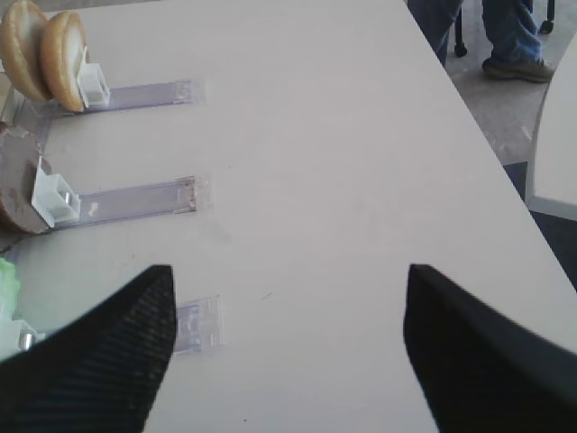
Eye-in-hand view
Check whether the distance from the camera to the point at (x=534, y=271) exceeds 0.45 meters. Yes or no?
no
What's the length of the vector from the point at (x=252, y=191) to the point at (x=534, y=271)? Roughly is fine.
Around 0.25 meters, point to point.
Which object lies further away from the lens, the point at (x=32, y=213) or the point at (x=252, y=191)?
The point at (x=252, y=191) is deeper.
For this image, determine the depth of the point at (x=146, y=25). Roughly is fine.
0.58 meters, roughly.
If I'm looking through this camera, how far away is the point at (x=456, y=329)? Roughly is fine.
I'd say 0.09 meters.
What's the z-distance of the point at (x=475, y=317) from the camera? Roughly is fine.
Around 0.09 meters.
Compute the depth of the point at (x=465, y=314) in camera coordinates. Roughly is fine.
Its depth is about 0.09 meters.
